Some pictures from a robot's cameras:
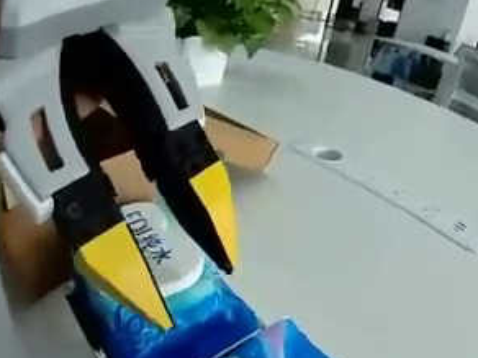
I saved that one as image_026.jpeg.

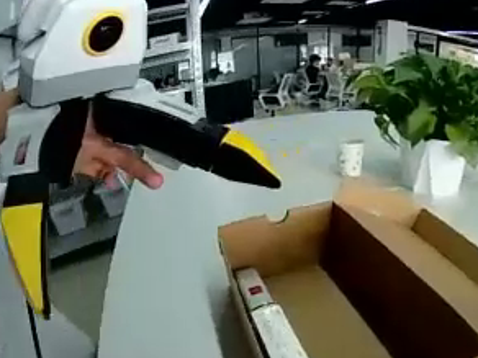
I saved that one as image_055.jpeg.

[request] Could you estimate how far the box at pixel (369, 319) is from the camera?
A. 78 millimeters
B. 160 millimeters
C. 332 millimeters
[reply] C
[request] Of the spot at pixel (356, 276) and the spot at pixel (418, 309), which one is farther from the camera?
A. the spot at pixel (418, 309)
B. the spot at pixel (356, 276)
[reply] B
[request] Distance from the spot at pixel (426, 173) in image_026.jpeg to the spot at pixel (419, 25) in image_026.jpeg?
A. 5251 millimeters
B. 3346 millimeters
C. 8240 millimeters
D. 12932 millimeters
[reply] A
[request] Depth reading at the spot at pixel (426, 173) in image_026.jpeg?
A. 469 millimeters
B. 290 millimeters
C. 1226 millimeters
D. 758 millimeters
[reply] A
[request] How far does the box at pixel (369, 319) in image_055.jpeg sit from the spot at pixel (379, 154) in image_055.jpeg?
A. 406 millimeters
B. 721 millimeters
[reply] B
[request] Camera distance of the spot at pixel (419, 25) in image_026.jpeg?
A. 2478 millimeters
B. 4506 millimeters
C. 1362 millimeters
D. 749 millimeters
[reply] B
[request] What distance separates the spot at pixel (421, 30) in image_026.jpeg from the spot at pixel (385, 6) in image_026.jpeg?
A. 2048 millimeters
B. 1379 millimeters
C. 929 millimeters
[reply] C
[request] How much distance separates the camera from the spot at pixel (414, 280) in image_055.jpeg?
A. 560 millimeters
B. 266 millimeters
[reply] B
